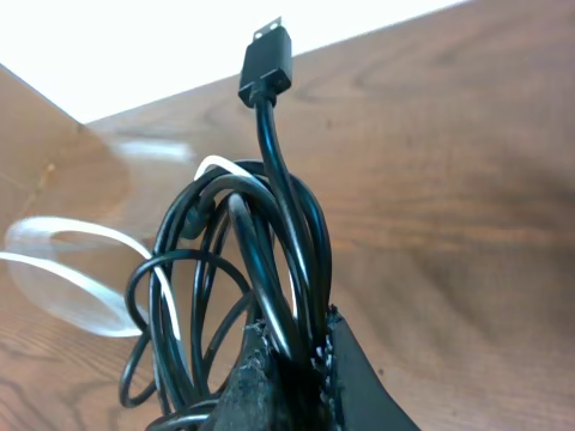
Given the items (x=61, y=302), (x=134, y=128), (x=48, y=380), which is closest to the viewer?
(x=48, y=380)

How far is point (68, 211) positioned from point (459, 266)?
73.9 centimetres

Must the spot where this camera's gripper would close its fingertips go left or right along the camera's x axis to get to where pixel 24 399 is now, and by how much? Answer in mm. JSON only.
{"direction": "left", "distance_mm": 371}

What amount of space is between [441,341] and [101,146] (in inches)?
31.77

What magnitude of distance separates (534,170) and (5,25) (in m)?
0.961

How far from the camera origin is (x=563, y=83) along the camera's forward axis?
1.171 ft

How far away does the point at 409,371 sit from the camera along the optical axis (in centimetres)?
30.4

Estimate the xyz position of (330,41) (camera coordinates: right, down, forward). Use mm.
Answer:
(65, -267, 592)

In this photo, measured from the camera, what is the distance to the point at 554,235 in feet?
0.980

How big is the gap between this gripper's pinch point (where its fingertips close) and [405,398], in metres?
0.245

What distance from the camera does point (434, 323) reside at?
31.2 cm

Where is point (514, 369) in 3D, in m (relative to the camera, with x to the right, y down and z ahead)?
(0.158, 0.107, 0.270)

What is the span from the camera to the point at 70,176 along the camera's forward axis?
86.1cm

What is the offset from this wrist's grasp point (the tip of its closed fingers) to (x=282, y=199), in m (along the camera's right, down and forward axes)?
(-0.001, -0.039, 0.011)

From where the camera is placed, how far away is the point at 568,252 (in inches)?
11.33

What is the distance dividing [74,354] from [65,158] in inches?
22.40

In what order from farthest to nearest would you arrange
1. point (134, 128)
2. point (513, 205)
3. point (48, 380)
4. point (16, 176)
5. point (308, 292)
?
point (16, 176) → point (134, 128) → point (48, 380) → point (513, 205) → point (308, 292)

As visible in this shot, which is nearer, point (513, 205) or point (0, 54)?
point (513, 205)

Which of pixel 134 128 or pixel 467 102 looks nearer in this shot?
pixel 467 102

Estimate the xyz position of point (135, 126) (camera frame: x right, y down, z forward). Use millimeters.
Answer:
(-318, -187, 811)

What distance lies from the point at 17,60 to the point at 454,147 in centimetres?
94.9

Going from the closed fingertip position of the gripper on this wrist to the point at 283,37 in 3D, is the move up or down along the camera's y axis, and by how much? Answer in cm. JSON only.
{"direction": "up", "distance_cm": 10.0}

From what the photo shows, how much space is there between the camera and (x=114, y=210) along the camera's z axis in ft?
2.224

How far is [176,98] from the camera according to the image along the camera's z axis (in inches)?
30.48

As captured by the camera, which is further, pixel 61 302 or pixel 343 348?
pixel 61 302

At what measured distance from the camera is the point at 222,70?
0.714 meters

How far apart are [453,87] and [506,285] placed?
9.03 inches
